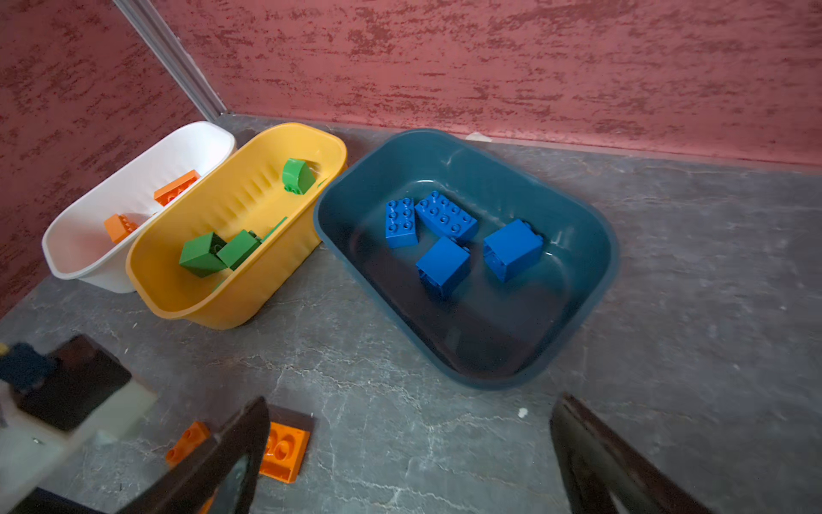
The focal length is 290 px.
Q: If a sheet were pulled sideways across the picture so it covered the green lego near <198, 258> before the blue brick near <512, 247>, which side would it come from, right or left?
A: left
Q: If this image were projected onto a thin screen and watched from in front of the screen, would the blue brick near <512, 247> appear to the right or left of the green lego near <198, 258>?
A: right
